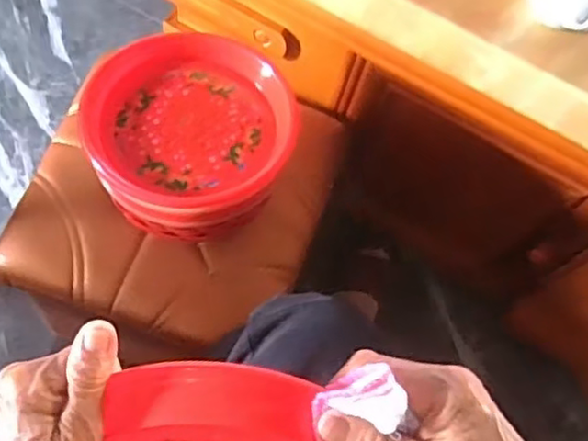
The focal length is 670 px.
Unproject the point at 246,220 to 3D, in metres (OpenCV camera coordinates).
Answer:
(-0.054, 0.001, 0.721)

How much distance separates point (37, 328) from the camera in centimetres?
100.0

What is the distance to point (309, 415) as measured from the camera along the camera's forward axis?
1.037 feet

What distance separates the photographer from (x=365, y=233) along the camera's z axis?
105.1 cm

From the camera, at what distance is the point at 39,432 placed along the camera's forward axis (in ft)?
0.952

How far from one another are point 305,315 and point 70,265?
0.318 meters

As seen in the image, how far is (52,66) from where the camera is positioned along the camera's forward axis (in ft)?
3.935

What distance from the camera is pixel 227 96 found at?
26.15 inches

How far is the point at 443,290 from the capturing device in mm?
1071

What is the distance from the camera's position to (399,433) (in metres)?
0.309

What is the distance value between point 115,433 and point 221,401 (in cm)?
5.3

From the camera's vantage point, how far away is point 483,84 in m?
0.628

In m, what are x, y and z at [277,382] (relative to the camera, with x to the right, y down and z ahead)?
(-0.009, 0.077, 0.316)

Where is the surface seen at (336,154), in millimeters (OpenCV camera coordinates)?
(48, -79, 837)

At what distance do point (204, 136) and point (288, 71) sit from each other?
226mm
